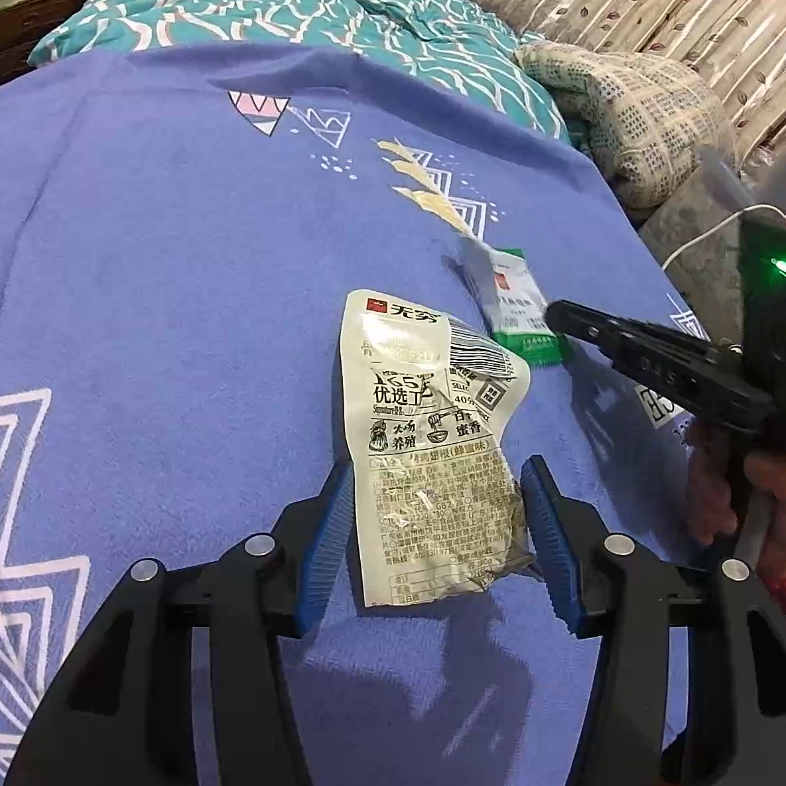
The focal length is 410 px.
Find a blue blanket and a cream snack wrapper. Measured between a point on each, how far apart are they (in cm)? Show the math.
Blue blanket: at (154, 297), depth ≈ 14.0 cm
Cream snack wrapper: at (432, 450), depth ≈ 13.3 cm
Offset across the image ≈ 13.2 cm
Depth offset = 14.0 − 13.3 = 0.7 cm
Distance = √(offset across the image² + depth offset²) = √(13.2² + 0.7²) = 13.2 cm
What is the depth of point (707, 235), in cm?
56.9
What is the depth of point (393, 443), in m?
0.133
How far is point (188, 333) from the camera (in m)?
0.141
